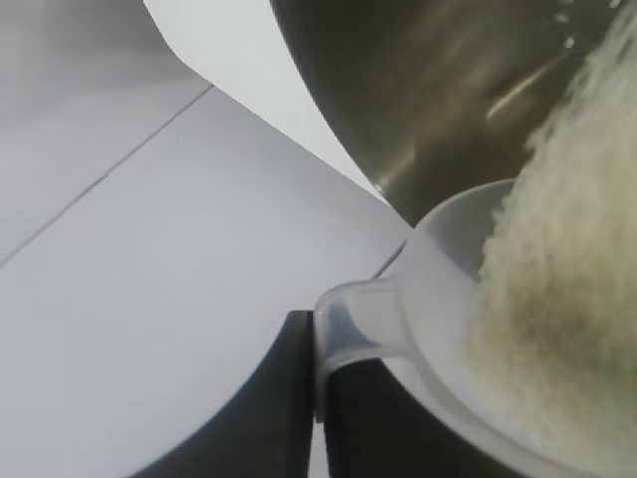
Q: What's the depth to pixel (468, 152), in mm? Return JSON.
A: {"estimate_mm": 199}
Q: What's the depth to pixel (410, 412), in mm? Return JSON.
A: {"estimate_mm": 76}
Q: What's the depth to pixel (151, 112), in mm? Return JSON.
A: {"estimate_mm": 639}
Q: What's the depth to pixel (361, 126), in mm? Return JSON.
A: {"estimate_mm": 198}
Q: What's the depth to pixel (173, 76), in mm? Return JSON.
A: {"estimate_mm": 656}
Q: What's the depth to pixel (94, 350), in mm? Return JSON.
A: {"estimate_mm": 523}
